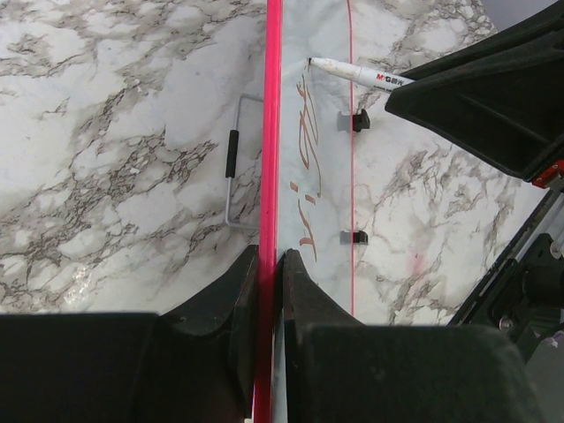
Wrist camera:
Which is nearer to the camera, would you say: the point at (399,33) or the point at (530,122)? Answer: point at (530,122)
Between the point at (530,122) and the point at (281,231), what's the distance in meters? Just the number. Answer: 0.136
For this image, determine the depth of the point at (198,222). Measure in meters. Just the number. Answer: 0.364
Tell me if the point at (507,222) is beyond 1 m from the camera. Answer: no
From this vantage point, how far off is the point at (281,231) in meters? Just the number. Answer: 0.135
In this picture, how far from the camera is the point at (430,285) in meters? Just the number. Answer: 0.476
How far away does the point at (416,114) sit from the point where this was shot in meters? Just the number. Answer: 0.192
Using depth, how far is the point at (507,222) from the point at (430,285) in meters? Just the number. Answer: 0.198
